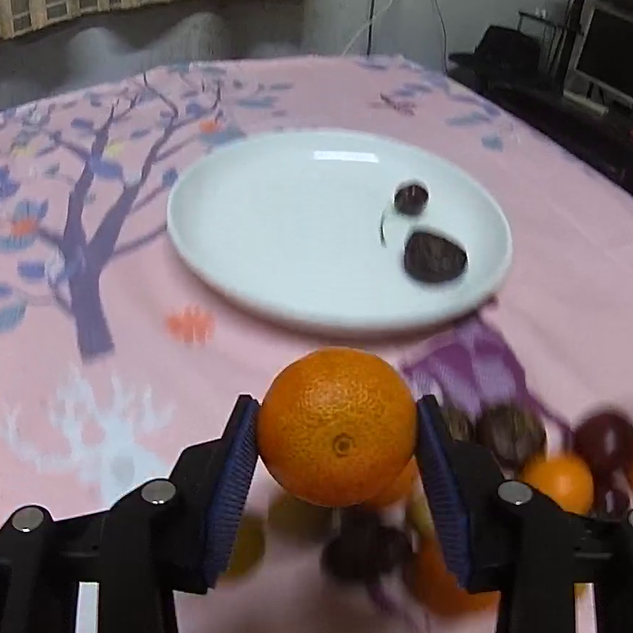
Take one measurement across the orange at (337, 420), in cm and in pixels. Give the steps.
Real size ≈ 4.2 cm
Endpoints: (325, 506), (348, 348)
Apparent size = √((348 − 325)² + (506 − 348)²) = 160 px
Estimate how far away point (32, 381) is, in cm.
21.6
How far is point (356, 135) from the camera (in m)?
0.42
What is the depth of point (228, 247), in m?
0.31
